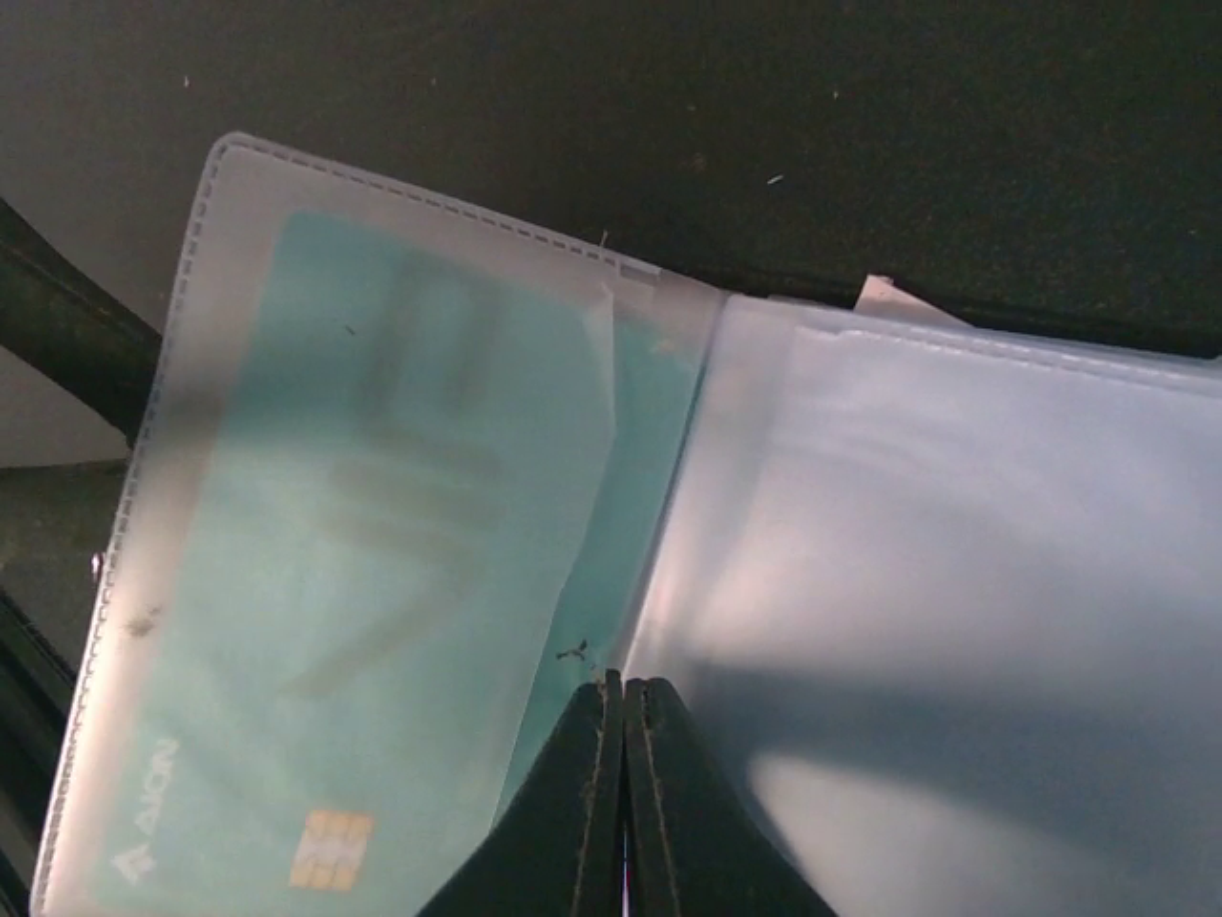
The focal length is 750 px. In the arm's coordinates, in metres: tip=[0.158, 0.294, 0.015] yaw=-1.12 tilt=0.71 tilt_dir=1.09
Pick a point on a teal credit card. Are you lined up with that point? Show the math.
Teal credit card: pixel (384, 553)
Spot straight below the gripper: (650, 709)
Offset right in the image ≈ -0.020 m
Offset up in the image ≈ 0.021 m
Image right, in the arm's axes = (cos(yaw), sin(yaw)) = (cos(-1.12), sin(-1.12)) = (0.436, -0.900)
Image up, in the arm's axes = (-sin(yaw), cos(yaw)) = (0.900, 0.436)
Move = offset right × image right + offset up × image up = -0.020 × (0.436, -0.900) + 0.021 × (0.900, 0.436) = (0.010, 0.027) m
Goal = tip + move = (0.158, 0.294) + (0.010, 0.027) = (0.168, 0.321) m
Length of the move = √(0.010² + 0.027²) = 0.029 m
Lined up (within 0.02 m)? 0.029 ≥ 0.02, so no
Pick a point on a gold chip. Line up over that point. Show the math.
Gold chip: pixel (337, 843)
Spot straight below the gripper: (650, 709)
Offset right in the image ≈ -0.029 m
Offset up in the image ≈ -0.014 m
Image right, in the arm's axes = (cos(yaw), sin(yaw)) = (cos(-1.12), sin(-1.12)) = (0.436, -0.900)
Image up, in the arm's axes = (-sin(yaw), cos(yaw)) = (0.900, 0.436)
Move = offset right × image right + offset up × image up = -0.029 × (0.436, -0.900) + (-0.014) × (0.900, 0.436) = (-0.025, 0.020) m
Goal = tip + move = (0.158, 0.294) + (-0.025, 0.020) = (0.133, 0.314) m
Length of the move = √((-0.025)² + 0.020²) = 0.032 m
Lined up before the move (within 0.02 m)? 0.032 ≥ 0.02, so no
